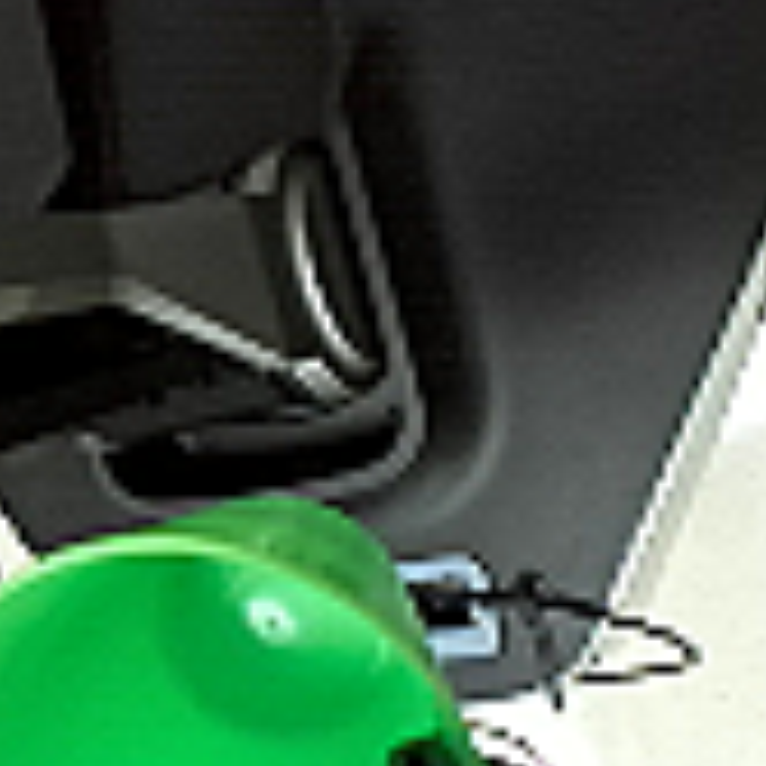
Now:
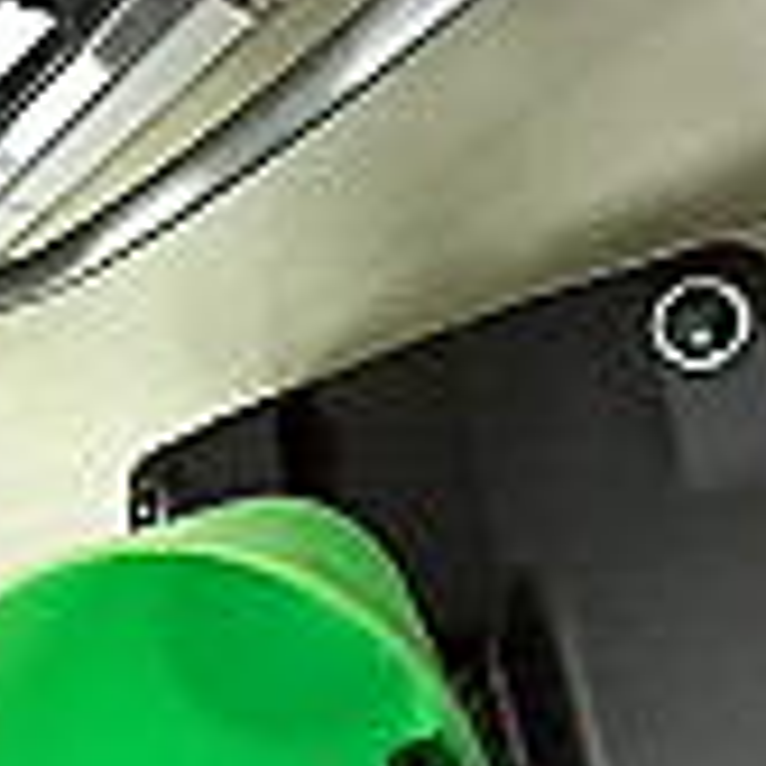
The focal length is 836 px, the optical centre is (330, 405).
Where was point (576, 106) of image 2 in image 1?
out of view
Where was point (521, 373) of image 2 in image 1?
out of view
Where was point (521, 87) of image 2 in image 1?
out of view
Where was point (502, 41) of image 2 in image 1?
out of view
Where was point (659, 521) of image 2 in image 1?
out of view
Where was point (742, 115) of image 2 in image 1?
out of view
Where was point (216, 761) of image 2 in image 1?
moved
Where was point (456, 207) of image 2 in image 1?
out of view
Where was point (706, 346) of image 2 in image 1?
out of view
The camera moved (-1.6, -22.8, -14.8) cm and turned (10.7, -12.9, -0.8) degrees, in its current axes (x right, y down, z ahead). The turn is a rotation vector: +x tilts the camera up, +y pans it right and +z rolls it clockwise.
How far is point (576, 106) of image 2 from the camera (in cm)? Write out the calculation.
Match in image 1: out of view, so can't triangulate
Depth by eye ~ 82.8 cm
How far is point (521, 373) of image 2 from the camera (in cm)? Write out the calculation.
Match in image 1: out of view, so can't triangulate
Depth by eye ~ 58.1 cm
